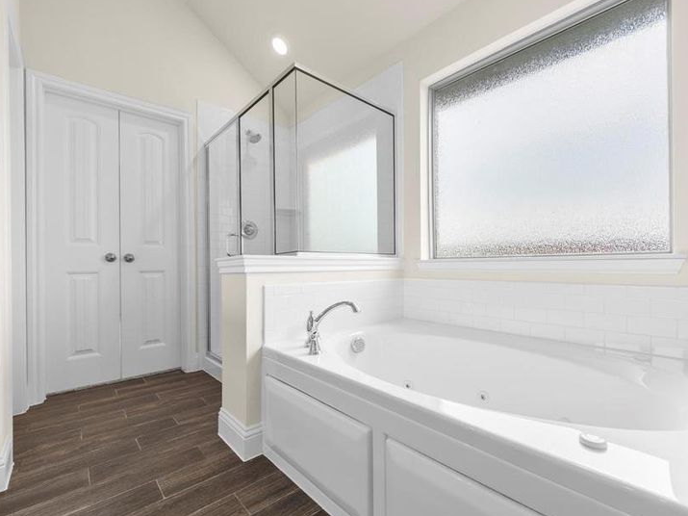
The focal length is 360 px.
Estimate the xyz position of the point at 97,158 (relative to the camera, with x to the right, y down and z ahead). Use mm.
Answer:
(-1762, -714, 2658)

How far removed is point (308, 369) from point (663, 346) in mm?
1390

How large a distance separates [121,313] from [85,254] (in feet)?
1.60

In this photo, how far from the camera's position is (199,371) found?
2930 millimetres

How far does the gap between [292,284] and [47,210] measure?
1.87 m

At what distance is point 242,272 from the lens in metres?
1.68

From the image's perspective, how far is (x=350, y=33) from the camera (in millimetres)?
2442

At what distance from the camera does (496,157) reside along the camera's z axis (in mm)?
2011

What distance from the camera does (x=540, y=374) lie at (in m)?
1.44

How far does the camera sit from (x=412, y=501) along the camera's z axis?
936 millimetres

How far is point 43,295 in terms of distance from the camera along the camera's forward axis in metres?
2.38

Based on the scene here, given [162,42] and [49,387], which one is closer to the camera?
[49,387]

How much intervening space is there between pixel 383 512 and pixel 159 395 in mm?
1928

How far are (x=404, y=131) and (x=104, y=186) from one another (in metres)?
2.19

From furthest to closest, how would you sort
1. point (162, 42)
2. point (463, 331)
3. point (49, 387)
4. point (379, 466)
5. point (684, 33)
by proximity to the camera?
point (162, 42)
point (49, 387)
point (463, 331)
point (684, 33)
point (379, 466)

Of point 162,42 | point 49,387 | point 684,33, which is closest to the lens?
point 684,33

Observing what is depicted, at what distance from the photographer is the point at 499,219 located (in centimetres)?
200

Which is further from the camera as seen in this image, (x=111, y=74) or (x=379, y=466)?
(x=111, y=74)

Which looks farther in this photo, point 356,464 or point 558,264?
point 558,264

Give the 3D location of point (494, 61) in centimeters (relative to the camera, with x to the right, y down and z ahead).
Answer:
(87, -114, 203)

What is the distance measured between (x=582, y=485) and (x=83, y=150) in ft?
10.6

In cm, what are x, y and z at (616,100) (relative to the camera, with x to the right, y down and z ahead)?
(123, -71, 155)

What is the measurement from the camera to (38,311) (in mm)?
2326
